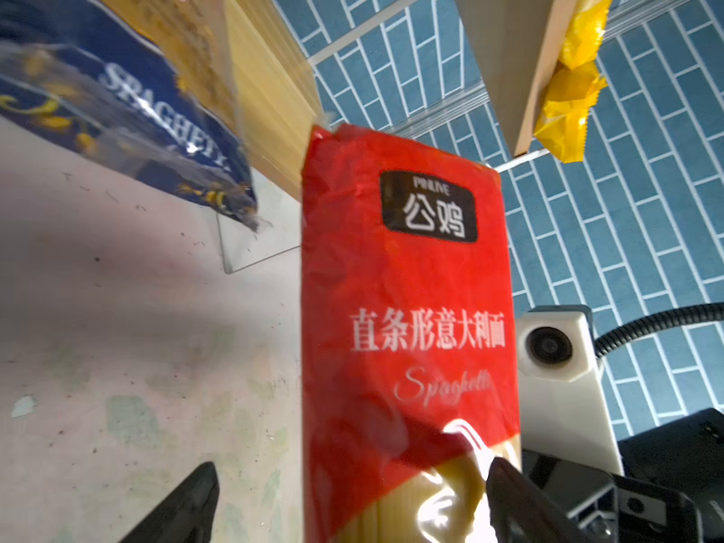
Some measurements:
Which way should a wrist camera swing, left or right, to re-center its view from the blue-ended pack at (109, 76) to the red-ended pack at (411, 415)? Right.
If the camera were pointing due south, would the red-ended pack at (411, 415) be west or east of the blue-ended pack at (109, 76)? West.
